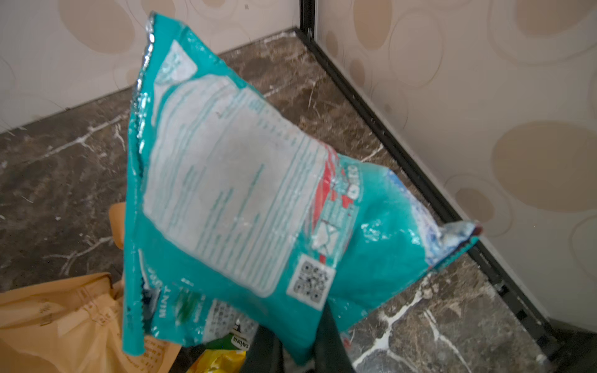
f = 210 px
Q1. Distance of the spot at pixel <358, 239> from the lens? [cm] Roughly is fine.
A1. 7 cm.

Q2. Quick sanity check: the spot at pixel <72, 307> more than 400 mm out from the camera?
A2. No.

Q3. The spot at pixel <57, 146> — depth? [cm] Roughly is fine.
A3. 40 cm.

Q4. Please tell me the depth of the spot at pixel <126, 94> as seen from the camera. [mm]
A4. 450 mm.

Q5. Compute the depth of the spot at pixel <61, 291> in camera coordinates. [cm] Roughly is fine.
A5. 21 cm.

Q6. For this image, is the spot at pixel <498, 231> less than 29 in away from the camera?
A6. Yes.

